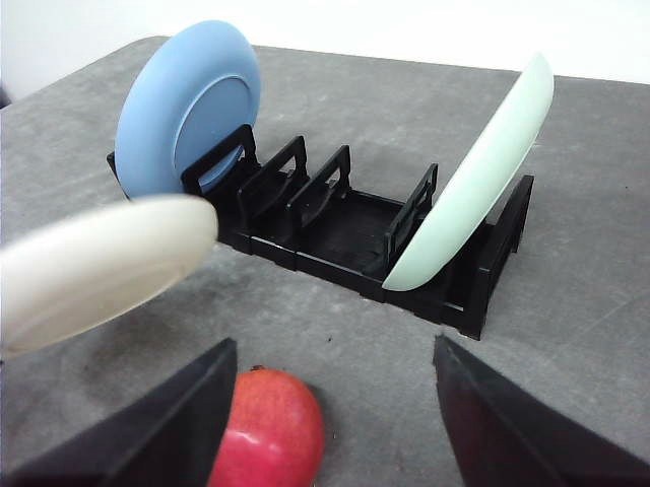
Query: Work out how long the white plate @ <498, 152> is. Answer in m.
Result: roughly 0.162m
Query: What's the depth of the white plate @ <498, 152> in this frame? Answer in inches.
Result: roughly 10.0in
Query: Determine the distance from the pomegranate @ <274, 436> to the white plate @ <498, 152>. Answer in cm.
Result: roughly 19.8cm
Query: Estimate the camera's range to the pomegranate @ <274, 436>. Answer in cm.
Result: roughly 25.2cm
